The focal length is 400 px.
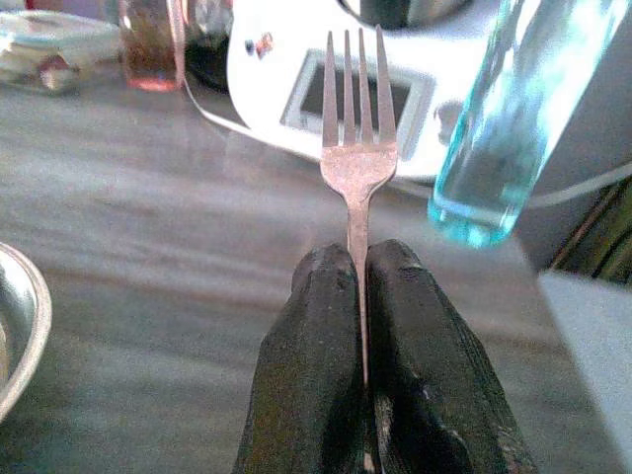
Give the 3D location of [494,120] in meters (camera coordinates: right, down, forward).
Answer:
(0.122, -0.074, 0.271)

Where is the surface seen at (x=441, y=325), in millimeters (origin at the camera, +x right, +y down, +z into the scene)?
(21, 16, 65)

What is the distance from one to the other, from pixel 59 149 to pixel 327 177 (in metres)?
0.303

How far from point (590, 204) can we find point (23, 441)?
2.385ft

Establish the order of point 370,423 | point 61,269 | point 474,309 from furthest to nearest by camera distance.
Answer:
point 474,309
point 61,269
point 370,423

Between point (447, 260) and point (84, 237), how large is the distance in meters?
0.241

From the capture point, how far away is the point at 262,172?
35.8cm

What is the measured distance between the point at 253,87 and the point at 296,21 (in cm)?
8.3

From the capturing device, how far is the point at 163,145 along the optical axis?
370 mm

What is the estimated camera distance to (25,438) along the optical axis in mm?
138

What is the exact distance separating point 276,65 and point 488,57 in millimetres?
199

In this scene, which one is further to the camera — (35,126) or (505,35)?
(35,126)

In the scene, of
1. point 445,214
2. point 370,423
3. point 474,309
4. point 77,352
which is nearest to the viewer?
point 370,423

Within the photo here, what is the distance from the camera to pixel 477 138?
28.2cm

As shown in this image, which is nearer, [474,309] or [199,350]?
[199,350]

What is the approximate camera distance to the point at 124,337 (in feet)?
0.593

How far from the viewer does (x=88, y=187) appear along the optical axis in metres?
0.285

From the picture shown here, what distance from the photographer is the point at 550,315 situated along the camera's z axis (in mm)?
256

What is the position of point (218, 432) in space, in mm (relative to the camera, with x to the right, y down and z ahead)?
(-37, 78, 152)

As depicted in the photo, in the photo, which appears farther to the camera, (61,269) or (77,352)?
(61,269)

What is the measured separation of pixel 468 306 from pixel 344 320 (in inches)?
8.08

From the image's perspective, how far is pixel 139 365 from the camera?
170 mm

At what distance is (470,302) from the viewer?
0.825ft
